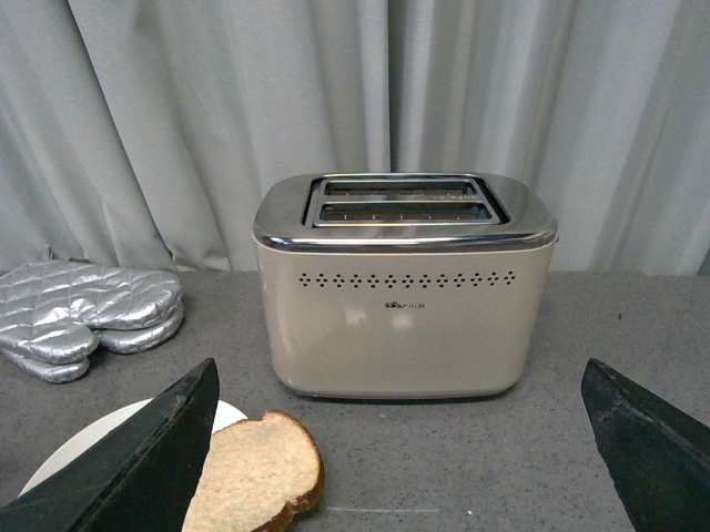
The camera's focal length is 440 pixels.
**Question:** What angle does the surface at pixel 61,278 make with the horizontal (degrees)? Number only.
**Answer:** 3

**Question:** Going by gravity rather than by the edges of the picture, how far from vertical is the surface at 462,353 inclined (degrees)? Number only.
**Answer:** 1

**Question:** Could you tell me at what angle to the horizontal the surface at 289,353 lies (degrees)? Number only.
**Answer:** 90

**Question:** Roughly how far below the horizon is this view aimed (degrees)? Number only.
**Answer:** 31

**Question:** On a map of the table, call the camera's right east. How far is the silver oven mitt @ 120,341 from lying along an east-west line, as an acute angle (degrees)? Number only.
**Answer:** 28

